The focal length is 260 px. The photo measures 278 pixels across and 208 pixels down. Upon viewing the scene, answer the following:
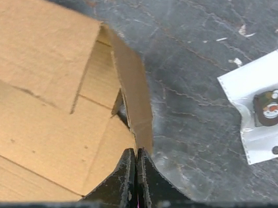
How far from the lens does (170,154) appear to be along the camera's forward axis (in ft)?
0.749

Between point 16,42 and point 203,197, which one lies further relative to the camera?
point 203,197

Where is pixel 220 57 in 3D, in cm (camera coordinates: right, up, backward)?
(6.7, 3.8, -21.5)

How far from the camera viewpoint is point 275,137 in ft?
0.690

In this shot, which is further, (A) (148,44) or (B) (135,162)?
(A) (148,44)

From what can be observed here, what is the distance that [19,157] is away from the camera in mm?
249

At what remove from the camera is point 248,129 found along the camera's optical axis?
0.211 metres

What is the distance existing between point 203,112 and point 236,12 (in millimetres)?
84

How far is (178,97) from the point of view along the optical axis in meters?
0.223

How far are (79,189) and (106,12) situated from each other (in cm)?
16.4

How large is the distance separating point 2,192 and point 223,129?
0.223 m

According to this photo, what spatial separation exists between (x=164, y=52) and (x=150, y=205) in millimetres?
168

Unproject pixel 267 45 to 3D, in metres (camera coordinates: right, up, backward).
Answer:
(0.103, 0.047, -0.208)

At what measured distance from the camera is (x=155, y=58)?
22.3 cm

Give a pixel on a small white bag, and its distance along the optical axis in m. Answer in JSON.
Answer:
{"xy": [267, 107], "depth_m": 0.201}

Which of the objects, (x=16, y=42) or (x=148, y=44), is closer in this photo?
(x=16, y=42)

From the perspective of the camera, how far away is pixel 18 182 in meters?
0.249

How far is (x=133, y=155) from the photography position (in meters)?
0.134
